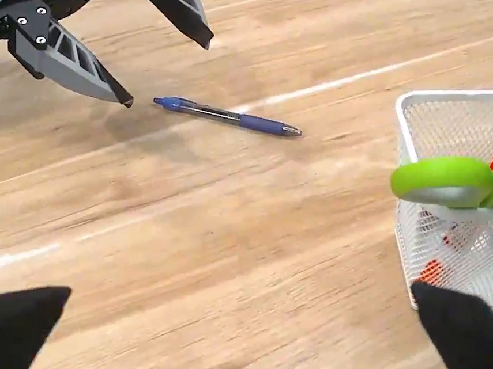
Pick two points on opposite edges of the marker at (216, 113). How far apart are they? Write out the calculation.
Real span ≈ 14.0 cm
Endpoints: (154, 98), (301, 134)
Span in pixels = √((301 - 154)² + (134 - 98)²) = 151 px
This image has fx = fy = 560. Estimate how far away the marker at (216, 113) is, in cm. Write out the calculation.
Distance from the camera = focal length × real span / span in pixels = 560 × 14.0 / 151 = 51.9 cm
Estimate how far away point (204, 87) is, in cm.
53.8
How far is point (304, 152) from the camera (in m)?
0.461
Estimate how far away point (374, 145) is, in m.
0.464
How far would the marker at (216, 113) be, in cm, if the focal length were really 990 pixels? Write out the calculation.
Distance from the camera = focal length × real span / span in pixels = 990 × 14.0 / 151 = 91.8 cm
